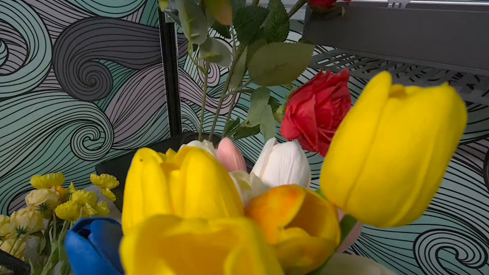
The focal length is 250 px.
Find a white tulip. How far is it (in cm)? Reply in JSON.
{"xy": [281, 166], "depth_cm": 13.6}
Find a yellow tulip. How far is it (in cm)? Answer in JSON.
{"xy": [399, 133], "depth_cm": 7.3}
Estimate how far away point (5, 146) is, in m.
0.533
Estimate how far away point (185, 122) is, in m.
0.787
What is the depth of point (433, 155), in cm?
7.1
